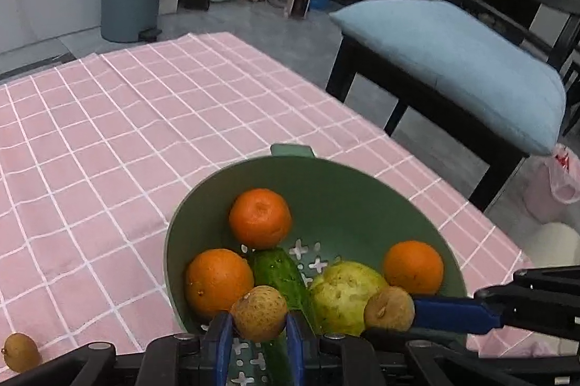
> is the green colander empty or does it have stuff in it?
it has fruit and a cucumber in it.
> Please report the distance between the lens and the pale green guava at <341, 296>. Reply in plain English.
Close to 0.24 meters.
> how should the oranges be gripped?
gently, so they don't get squashed
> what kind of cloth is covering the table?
pink with a white grid pattern
